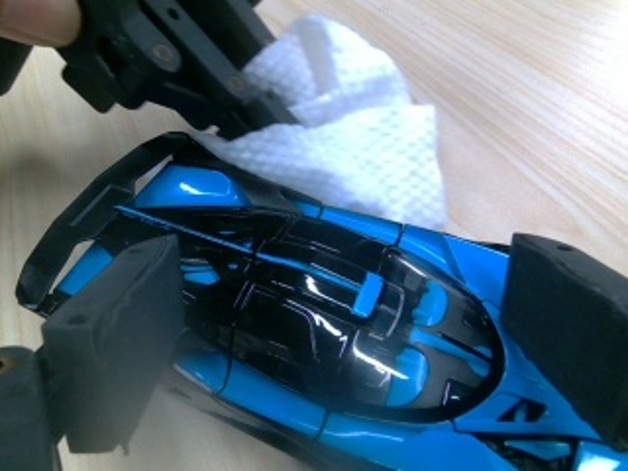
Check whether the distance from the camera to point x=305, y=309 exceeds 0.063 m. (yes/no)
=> yes
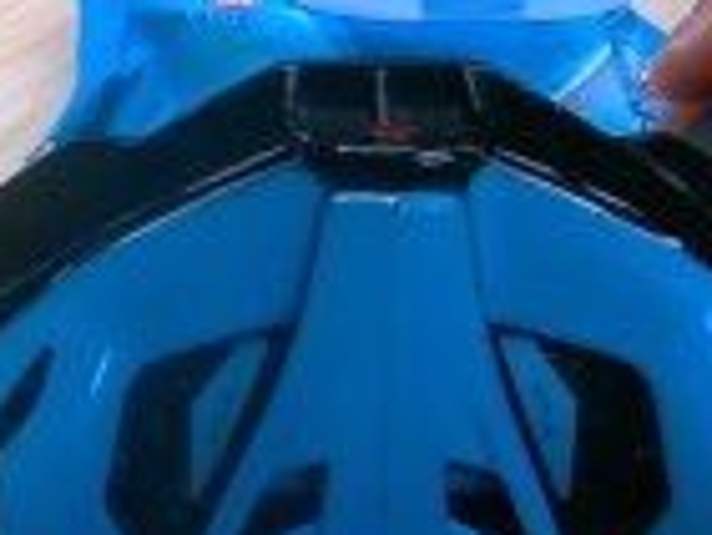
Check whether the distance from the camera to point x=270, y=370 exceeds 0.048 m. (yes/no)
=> yes
